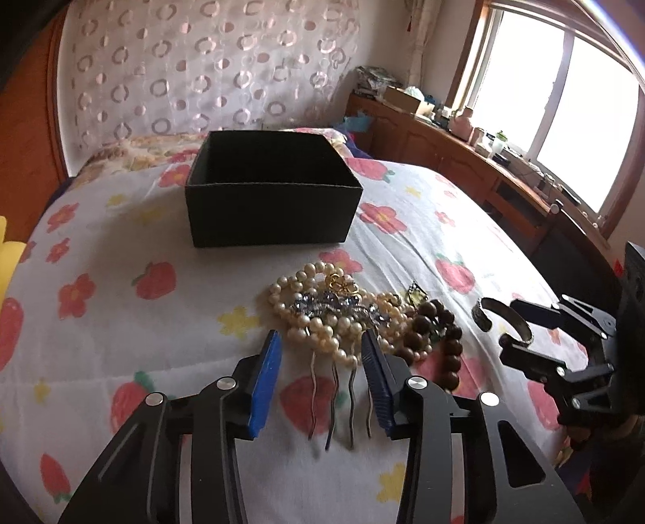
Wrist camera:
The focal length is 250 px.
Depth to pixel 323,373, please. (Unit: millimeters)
135 mm
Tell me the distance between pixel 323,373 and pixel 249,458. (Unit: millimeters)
65 mm
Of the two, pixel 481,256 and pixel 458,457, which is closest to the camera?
pixel 458,457
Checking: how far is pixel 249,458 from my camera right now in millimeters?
94 mm
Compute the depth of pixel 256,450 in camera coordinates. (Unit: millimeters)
98 mm
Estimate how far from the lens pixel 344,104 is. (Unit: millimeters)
1832 mm
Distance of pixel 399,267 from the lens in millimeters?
211 mm
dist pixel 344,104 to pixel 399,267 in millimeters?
2219 mm
